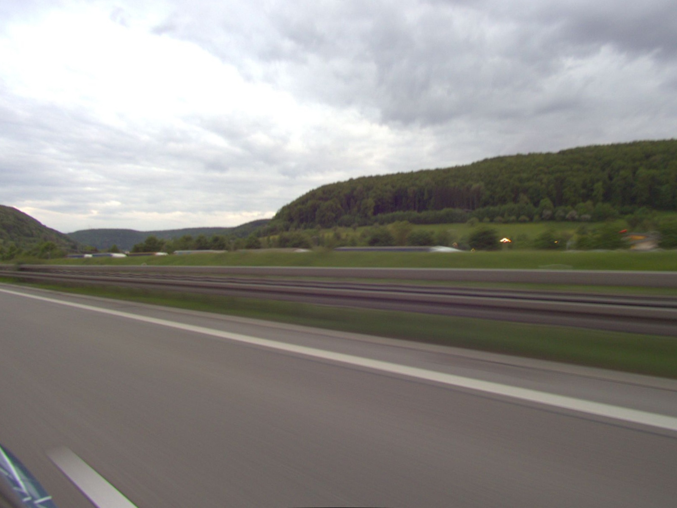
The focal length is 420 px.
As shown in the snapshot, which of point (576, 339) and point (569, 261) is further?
point (569, 261)

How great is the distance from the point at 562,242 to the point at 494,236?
1098 centimetres

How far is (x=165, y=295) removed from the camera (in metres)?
14.8

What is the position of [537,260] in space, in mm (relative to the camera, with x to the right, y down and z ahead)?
(12617, 427, 26582)

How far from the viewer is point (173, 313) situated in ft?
38.4

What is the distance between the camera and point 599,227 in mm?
64945

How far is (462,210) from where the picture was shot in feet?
130

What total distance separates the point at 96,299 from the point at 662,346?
16855 mm

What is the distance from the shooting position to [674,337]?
4.74 meters

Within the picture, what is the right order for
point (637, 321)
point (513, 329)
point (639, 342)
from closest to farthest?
point (637, 321) < point (639, 342) < point (513, 329)

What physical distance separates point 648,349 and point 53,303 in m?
17.1

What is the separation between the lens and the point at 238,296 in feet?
34.3

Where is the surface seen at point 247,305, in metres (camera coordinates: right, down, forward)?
(-2.37, 1.31, 11.09)

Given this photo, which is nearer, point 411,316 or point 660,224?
point 411,316

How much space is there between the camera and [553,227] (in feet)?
231

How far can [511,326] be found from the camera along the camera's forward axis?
649 cm

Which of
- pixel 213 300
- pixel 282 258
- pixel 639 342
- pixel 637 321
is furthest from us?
pixel 282 258

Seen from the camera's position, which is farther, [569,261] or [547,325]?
[569,261]

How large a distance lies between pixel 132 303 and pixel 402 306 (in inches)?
410

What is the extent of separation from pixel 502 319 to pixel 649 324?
1.72 m

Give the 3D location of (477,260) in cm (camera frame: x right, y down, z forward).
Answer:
(971, 44, 2929)

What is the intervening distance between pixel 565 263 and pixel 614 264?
250cm

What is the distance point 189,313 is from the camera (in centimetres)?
1129
